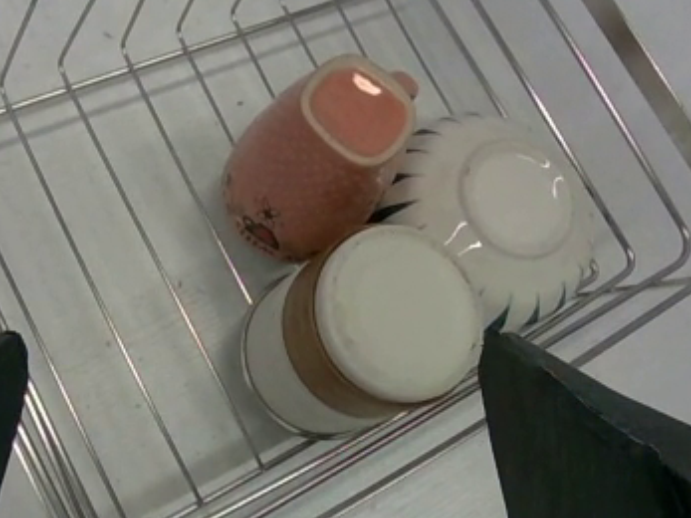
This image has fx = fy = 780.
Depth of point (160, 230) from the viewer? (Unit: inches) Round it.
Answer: 15 inches
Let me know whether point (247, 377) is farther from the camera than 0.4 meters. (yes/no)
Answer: no
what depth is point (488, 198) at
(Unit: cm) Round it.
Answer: 34 centimeters
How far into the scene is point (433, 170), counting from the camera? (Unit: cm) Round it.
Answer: 34 centimeters
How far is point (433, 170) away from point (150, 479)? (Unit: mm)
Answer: 183 millimeters
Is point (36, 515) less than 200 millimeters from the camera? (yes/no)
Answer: no
